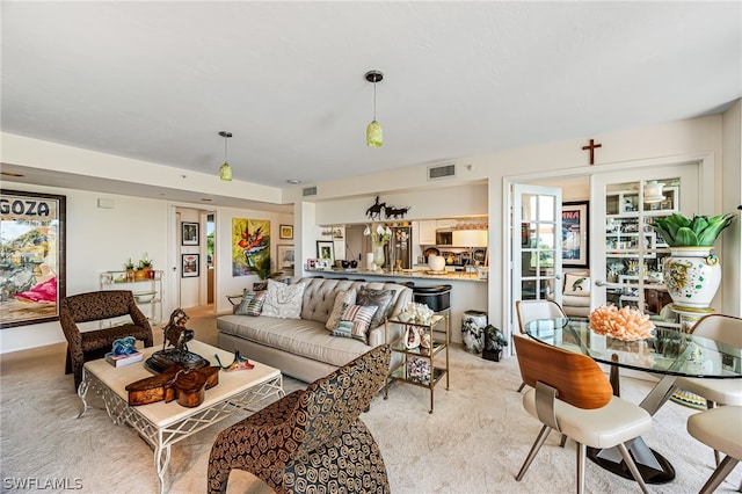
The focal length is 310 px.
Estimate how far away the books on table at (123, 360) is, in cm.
254.7
